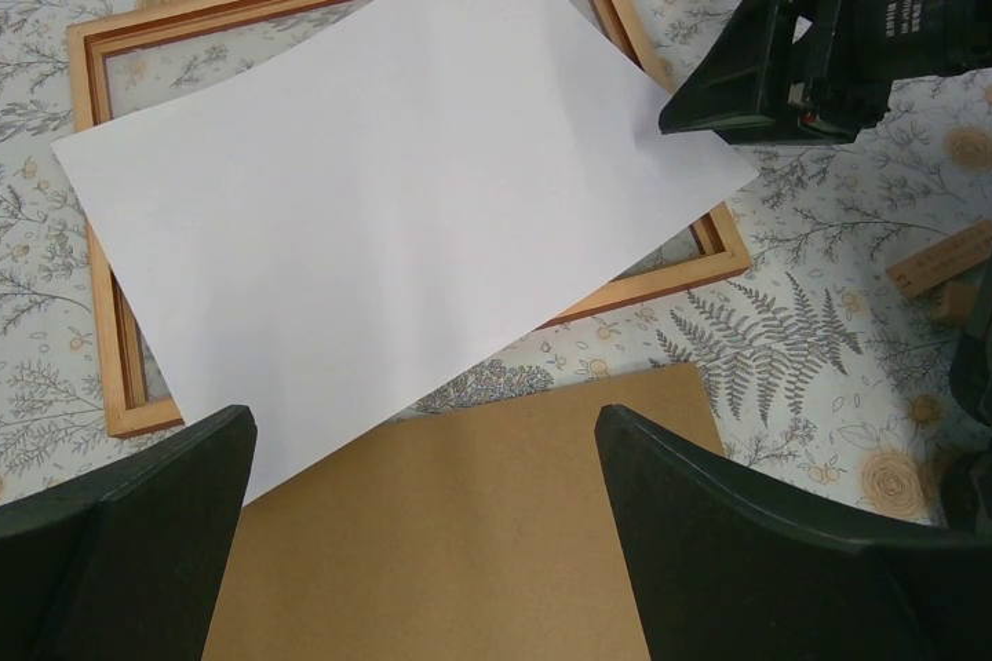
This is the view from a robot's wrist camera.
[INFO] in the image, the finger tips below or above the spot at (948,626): above
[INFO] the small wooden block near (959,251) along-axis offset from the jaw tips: 21.7 centimeters
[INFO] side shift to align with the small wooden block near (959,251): 35.4 centimeters right
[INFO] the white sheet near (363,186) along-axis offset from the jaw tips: 28.3 centimeters
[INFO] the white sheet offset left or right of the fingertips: 5.3 centimeters left
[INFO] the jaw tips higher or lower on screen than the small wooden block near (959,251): lower
